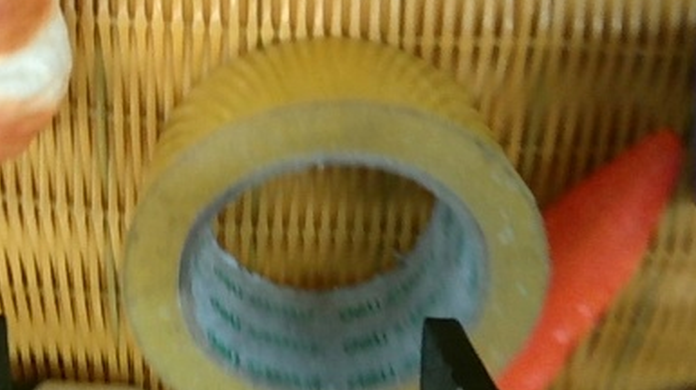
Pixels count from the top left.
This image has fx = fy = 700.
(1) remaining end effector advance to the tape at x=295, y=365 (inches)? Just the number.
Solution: 1.8
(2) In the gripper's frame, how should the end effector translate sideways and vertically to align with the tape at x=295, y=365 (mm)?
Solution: right: 21 / down: 24
